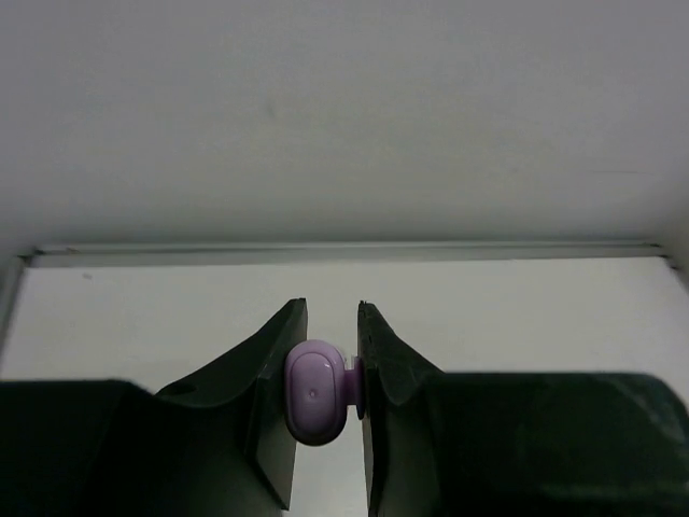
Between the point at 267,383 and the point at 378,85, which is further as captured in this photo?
the point at 378,85

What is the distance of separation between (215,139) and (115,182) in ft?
0.47

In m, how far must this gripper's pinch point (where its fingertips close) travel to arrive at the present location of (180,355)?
0.40

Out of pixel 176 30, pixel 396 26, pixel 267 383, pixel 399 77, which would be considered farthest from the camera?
pixel 399 77

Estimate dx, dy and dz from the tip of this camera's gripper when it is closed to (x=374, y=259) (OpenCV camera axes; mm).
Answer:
(47, -18, 510)

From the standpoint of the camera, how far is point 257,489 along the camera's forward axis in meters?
0.08

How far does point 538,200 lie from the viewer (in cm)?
76.8

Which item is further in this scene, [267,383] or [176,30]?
[176,30]

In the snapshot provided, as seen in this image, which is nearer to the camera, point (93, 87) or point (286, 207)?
point (93, 87)

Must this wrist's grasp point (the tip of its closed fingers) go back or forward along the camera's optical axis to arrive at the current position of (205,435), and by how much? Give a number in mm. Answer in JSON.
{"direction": "back", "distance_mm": 99}

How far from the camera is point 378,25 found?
45.2cm

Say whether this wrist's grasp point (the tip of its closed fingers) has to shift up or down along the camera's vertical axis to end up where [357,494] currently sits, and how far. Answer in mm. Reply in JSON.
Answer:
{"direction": "down", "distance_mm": 236}

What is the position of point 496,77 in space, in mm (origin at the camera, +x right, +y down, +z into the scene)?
(191, -234, 539)

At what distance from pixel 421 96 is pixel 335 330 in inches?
12.74

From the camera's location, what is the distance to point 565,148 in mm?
675

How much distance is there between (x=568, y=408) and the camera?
0.03m

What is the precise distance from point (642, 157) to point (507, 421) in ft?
2.92

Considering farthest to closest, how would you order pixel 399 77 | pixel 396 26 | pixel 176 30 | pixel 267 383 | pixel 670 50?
pixel 670 50, pixel 399 77, pixel 396 26, pixel 176 30, pixel 267 383

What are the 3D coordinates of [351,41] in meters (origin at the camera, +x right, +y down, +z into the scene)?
(0.003, -0.238, 0.460)

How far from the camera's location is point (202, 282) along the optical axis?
553 millimetres

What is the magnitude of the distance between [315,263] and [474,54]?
13.51 inches

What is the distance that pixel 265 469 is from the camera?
83mm

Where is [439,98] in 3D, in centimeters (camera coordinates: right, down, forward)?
(11.8, -20.8, 54.5)

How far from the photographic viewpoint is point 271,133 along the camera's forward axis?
20.80 inches

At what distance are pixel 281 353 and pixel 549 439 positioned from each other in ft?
0.26

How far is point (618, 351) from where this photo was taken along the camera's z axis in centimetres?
68.2

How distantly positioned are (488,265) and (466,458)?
2.372 ft
